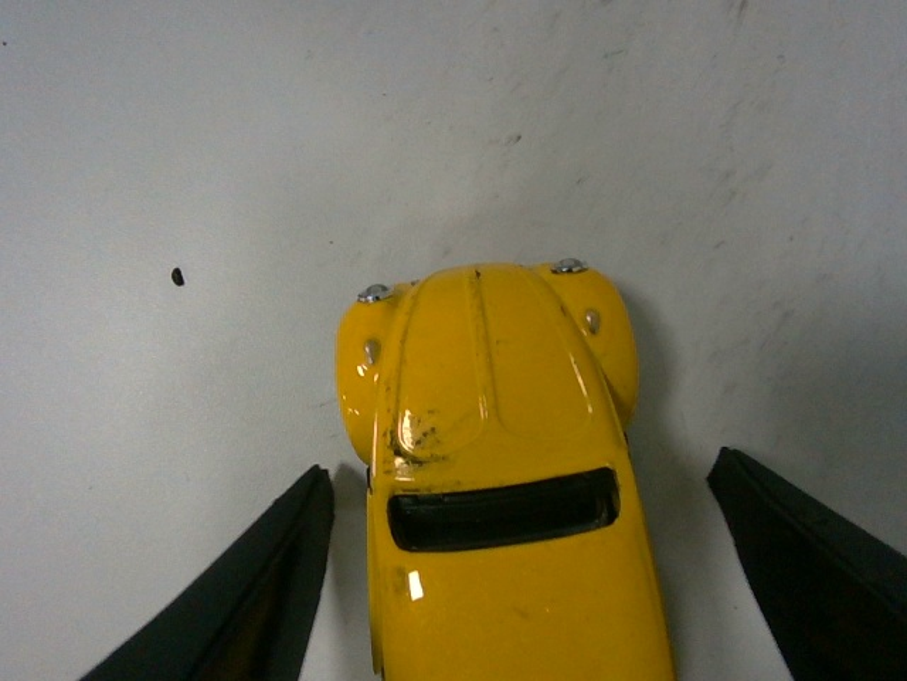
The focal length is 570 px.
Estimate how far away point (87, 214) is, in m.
0.11
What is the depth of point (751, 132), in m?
0.11
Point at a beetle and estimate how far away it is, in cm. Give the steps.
Pixel: (496, 412)
Endpoints: (367, 498), (631, 465)
Apparent span = √((631 − 367)² + (498 − 465)²) = 266 px
True span ≈ 3.9 cm
Distance = focal length × true span ÷ apparent span = 570 × 3.9 ÷ 266 = 8.4 cm
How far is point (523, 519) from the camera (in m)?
0.08
